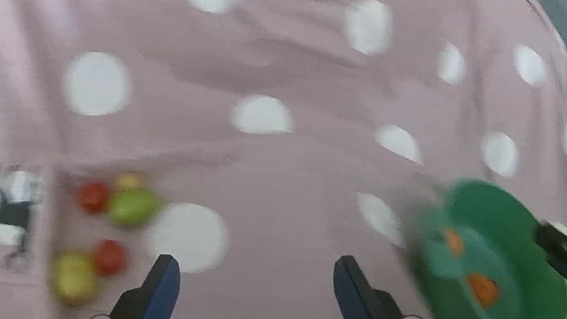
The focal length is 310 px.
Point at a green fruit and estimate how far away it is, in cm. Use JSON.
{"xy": [135, 206], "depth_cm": 24.5}
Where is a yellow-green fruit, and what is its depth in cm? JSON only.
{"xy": [73, 269], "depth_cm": 19.1}
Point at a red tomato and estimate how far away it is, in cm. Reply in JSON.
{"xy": [110, 255], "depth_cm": 21.8}
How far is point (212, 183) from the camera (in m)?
0.304
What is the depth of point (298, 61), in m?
0.345
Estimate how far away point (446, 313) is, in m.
0.201
